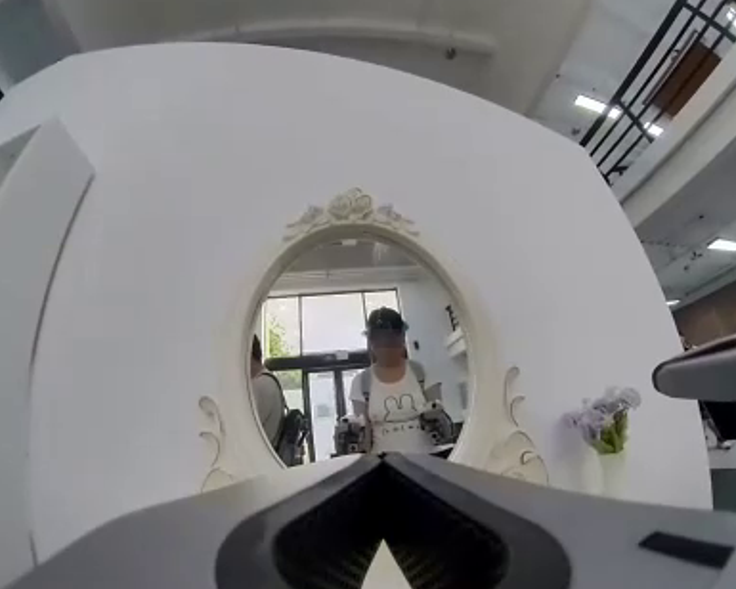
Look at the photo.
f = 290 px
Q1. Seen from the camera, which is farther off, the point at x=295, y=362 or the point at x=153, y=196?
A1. point at x=153, y=196

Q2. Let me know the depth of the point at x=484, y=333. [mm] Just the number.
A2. 573

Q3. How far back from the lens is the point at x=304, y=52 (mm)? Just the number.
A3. 1144

